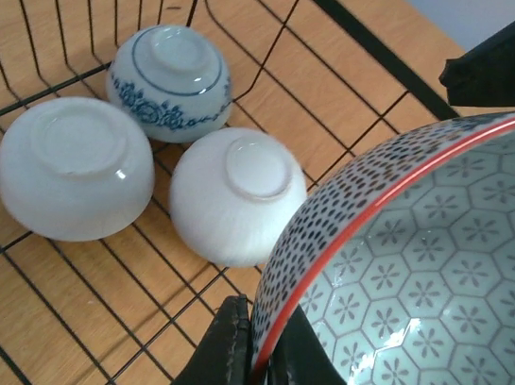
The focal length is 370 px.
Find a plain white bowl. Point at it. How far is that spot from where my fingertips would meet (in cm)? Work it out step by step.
Where the fingertips would meet: pixel (260, 316), depth ≈ 9.5 cm
Plain white bowl: pixel (77, 168), depth ≈ 24.2 cm
Forward = object depth - fingertip depth = 24.2 - 9.5 = 14.7 cm
Right of the fingertips ≈ -12.0 cm
Down from the fingertips ≈ -4.5 cm
Straight-line distance = sqrt(forward^2 + right^2 + down^2) = sqrt(14.7^2 + (-12.0)^2 + (-4.5)^2) = 19.5 cm
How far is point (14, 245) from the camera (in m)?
0.272
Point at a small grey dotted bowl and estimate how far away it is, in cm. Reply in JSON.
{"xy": [431, 274], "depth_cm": 12.6}
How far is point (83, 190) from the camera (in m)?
0.243
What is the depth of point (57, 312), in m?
0.262
